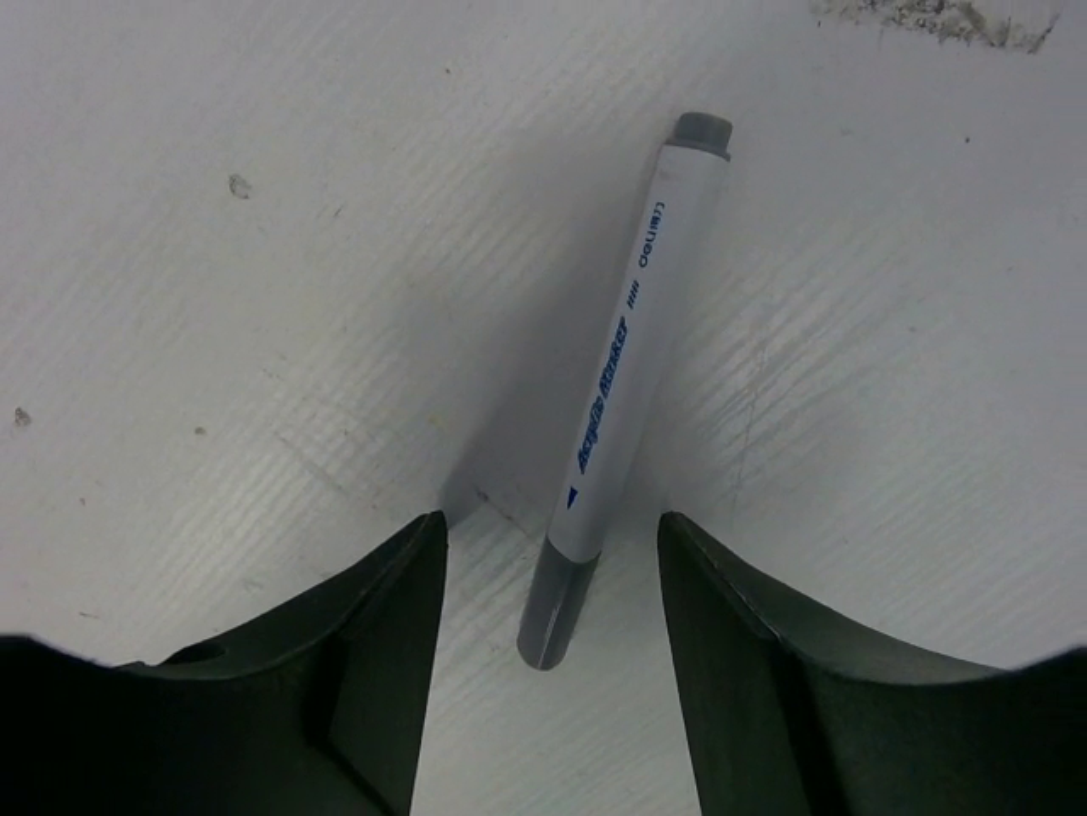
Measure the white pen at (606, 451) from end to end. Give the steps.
Real size ≈ 12.3 cm
Opposite edges: (542, 669), (707, 114)
Size in pixels = √((707 − 542)² + (669 − 114)²) = 579 px
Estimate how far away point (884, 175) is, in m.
0.131
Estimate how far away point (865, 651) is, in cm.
7.5
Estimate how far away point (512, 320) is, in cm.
14.1
